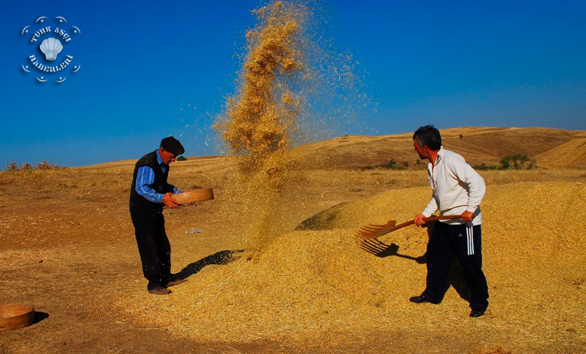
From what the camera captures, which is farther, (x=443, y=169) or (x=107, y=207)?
(x=107, y=207)

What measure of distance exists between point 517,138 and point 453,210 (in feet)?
139

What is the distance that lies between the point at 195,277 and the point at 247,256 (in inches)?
28.2

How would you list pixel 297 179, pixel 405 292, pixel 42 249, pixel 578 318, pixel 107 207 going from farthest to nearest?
pixel 107 207 > pixel 42 249 > pixel 297 179 > pixel 405 292 > pixel 578 318

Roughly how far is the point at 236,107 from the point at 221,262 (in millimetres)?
2241

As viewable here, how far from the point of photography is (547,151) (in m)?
35.5

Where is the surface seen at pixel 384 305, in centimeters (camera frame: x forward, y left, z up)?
(408, -83, -116)

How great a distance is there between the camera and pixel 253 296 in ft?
13.8

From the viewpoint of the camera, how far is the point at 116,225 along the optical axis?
941cm

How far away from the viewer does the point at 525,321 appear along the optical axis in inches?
140

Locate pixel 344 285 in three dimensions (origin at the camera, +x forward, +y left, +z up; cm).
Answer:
(436, -50, -105)

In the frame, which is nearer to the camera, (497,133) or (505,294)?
(505,294)

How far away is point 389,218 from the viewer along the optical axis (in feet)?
20.3

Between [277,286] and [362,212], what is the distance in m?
3.18

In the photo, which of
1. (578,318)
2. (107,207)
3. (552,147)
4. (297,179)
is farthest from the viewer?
(552,147)

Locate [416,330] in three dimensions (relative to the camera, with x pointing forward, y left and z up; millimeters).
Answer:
(3490, -950, -1184)

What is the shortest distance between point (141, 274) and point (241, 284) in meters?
1.96

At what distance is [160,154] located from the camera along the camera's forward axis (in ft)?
15.3

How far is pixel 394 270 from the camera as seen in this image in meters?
4.62

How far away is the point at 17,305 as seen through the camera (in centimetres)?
389

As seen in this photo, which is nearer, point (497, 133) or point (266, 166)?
point (266, 166)

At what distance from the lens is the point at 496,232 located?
17.2 ft

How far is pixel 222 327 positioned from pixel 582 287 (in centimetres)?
325
